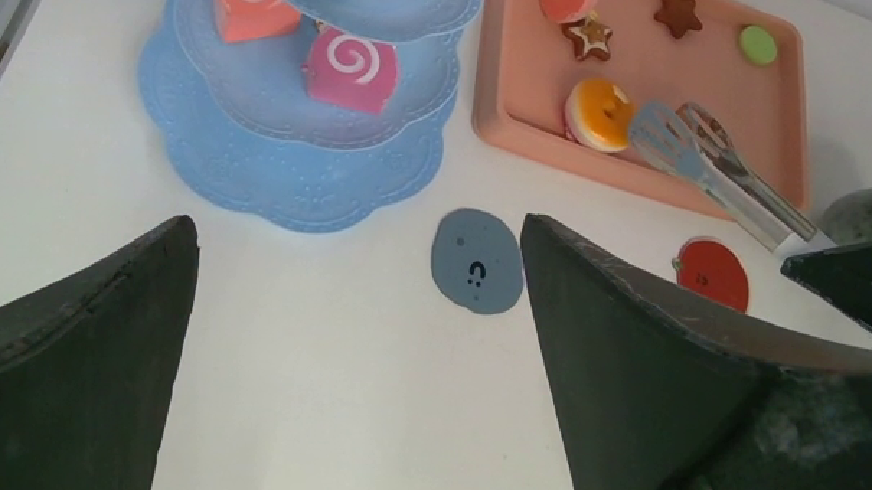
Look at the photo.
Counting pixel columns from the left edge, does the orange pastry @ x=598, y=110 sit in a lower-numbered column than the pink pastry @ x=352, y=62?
no

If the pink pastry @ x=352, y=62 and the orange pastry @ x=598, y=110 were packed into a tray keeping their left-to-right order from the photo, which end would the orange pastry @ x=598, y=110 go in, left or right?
right

